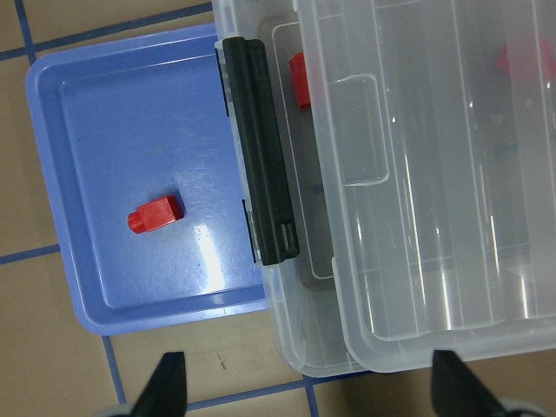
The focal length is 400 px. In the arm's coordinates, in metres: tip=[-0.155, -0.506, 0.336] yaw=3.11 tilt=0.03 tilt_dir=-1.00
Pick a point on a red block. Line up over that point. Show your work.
Red block: at (161, 212)
Where the gripper would land: (298, 262)
Error right in the image: about -0.156 m
Error up in the image: about 0.029 m
Image right, in the arm's axes = (cos(yaw), sin(yaw)) = (cos(3.11), sin(3.11)) = (-1.000, 0.032)
Image up, in the arm's axes = (-sin(yaw), cos(yaw)) = (-0.032, -1.000)
Move = error right * image right + error up * image up = -0.156 * (-1.000, 0.032) + 0.029 * (-0.032, -1.000) = (0.155, -0.034) m
New position = tip + move = (-0.155, -0.506) + (0.155, -0.034) = (0.000, -0.540) m
Length of the move = sqrt(0.155^2 + (-0.034)^2) = 0.159 m
Lined up before the move (within 0.02 m)? 0.159 >= 0.02, so no
